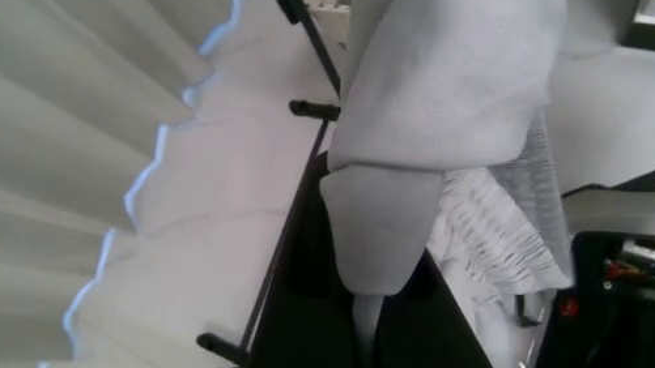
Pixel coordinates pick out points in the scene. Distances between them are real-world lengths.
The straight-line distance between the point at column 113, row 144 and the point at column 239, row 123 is 1.3 ft.
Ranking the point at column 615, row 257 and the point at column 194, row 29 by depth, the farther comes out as the point at column 194, row 29.
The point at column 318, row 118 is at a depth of 4.1 ft.
